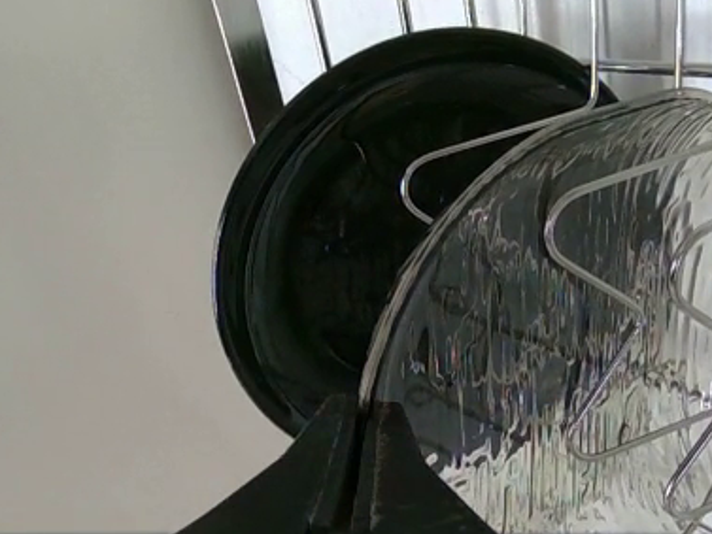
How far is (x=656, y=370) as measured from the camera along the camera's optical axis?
7.45 inches

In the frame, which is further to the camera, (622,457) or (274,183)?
(274,183)

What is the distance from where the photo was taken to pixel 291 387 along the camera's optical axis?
23.2cm

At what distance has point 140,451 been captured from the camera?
56.7cm

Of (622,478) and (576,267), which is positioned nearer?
(576,267)

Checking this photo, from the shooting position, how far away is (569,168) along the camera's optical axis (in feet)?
0.53

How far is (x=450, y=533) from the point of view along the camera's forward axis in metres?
0.08

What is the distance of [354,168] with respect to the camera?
214 mm

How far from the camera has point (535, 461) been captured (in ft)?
0.56

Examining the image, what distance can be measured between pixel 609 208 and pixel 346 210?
0.253 feet

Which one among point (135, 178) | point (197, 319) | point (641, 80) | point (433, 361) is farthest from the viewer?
point (197, 319)

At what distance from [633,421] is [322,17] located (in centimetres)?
28.7

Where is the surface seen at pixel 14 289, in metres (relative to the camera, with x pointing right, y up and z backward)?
(-0.223, -0.016, -0.495)

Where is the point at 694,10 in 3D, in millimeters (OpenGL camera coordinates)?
(100, 76, -221)

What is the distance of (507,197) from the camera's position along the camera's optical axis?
15.5 cm

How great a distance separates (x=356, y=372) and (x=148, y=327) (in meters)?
0.35

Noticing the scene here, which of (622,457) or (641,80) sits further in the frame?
(641,80)

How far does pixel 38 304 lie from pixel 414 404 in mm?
420

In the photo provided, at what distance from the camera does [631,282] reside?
179 mm

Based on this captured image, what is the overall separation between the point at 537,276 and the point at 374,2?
0.23 m

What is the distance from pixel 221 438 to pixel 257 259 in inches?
16.51

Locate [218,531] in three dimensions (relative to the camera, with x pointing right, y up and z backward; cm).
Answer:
(-1.5, -2.9, -8.0)

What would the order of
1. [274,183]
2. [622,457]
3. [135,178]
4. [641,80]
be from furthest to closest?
[135,178]
[641,80]
[274,183]
[622,457]
